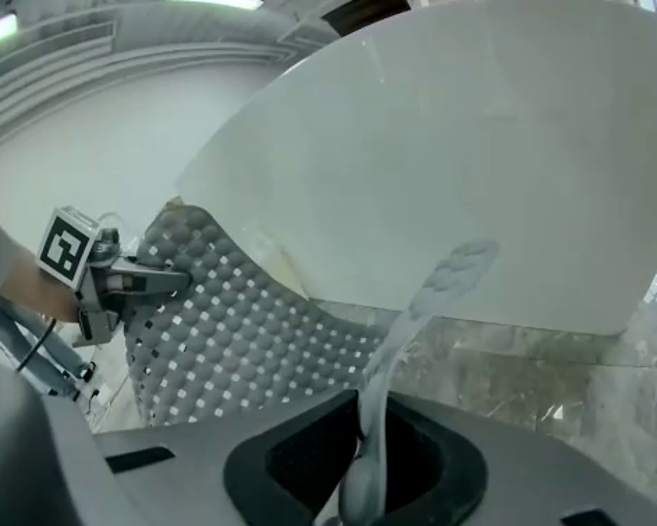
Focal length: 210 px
Q: So how far is pixel (546, 245) from the marble floor @ (543, 375)?
A: 235 millimetres.
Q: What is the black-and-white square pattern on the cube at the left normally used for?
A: It is a marker that lets cameras track the position and orientation of the device it is attached to.
Q: Based on this photo, what's the distance between pixel (453, 171) and pixel (512, 234)?
A: 137 millimetres.
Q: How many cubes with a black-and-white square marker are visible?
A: One
Q: Is it more than 500 millimetres from the camera to the marble floor @ (543, 375)?
A: No.
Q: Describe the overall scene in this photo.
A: A wide-angle view shows a grey, quilted-looking sheet full of small gaps, with a gripper device at its left edge and a person's arm beside it. A large, smooth white surface with a curved edge fills the upper right, above a shiny, mottled floor. Grey and black gripper parts fill the bottom of the view, and a pale wall and ceiling lights are visible at the upper left.
Q: Compute the depth of pixel (546, 245) in camera coordinates.
A: 223 millimetres.
